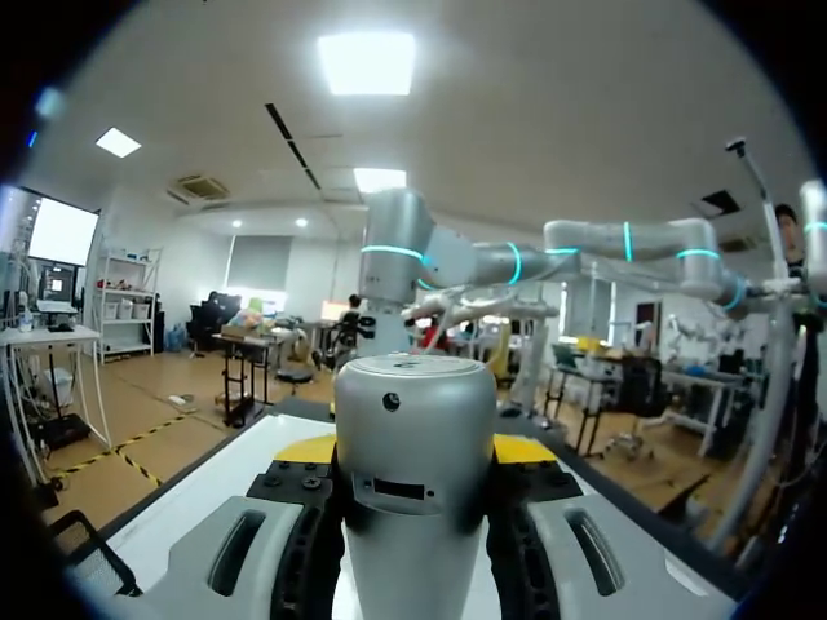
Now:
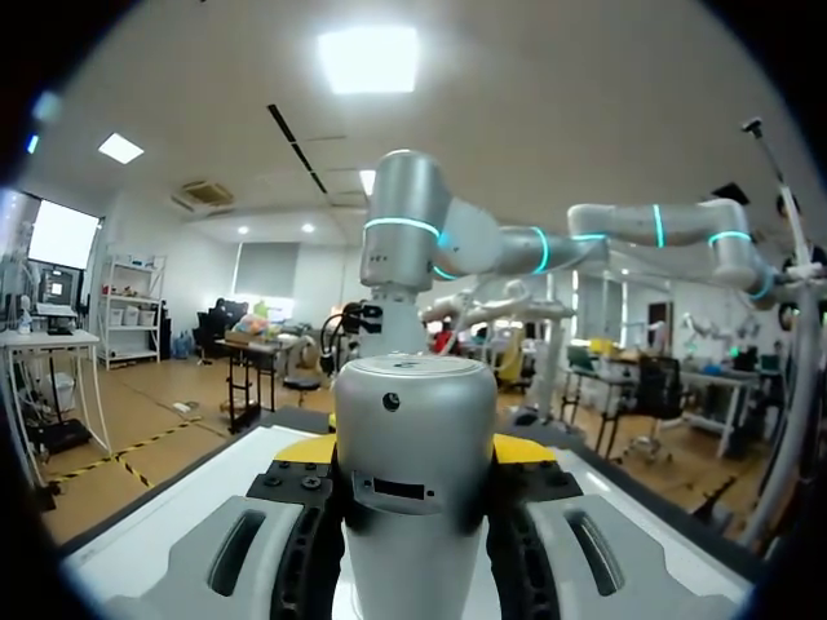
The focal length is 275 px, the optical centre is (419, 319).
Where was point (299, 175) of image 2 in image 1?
[293, 171]
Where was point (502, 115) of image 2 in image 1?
[494, 119]
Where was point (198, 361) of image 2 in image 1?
[190, 353]
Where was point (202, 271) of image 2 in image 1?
[195, 264]
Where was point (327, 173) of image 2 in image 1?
[321, 170]
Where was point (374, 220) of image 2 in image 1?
[369, 246]
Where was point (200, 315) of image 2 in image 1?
[193, 308]
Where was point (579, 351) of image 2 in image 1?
[564, 349]
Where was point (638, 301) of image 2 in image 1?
[627, 300]
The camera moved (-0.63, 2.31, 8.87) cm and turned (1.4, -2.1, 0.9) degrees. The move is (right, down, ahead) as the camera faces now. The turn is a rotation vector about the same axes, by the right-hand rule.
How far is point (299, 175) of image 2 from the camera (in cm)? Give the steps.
In image 1: (293, 171)
Lens distortion: too large to triangulate
Depth ~ 269.7 cm
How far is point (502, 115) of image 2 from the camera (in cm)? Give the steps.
In image 1: (494, 119)
Lens distortion: too large to triangulate
Depth ~ 164.0 cm
